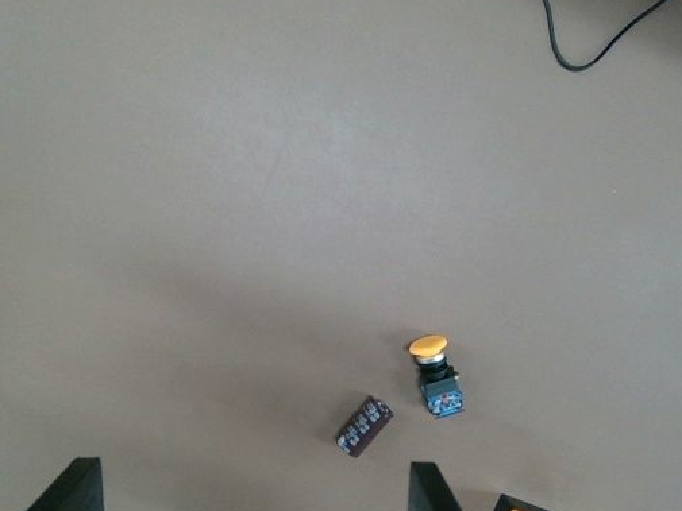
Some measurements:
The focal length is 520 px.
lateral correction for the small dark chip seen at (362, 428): right
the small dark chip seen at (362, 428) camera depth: 54.0 centimeters
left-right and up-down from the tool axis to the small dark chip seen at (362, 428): right 8.4 centimeters, down 13.1 centimeters
